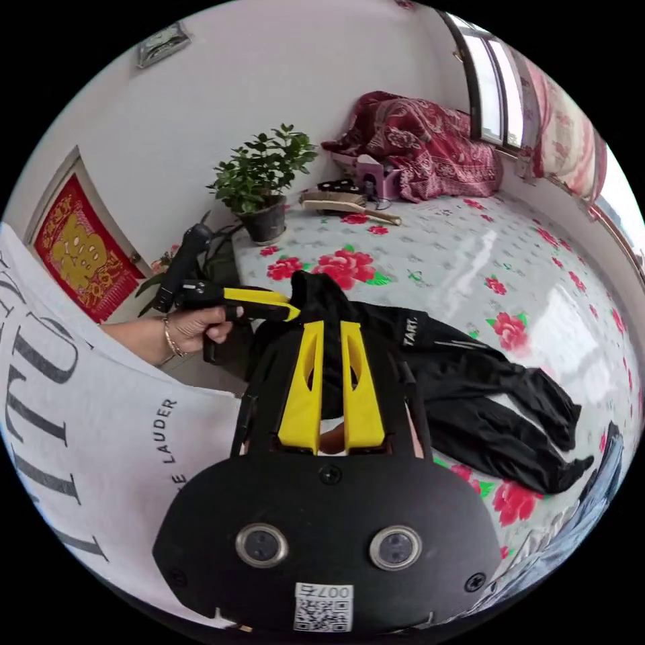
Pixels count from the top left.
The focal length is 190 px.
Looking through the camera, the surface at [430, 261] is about 534mm away.
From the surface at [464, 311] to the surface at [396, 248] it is 313mm.
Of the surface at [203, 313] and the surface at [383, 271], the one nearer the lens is the surface at [203, 313].
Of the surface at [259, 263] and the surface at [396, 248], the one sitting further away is the surface at [259, 263].
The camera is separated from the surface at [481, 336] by 373mm.
